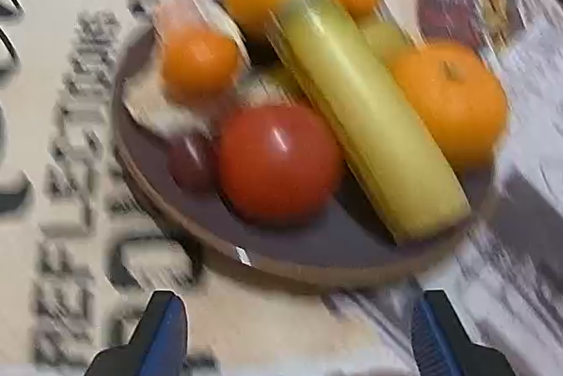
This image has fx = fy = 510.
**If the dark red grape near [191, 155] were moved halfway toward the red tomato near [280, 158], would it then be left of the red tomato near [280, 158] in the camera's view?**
yes

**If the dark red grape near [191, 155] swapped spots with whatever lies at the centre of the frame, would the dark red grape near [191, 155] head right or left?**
right

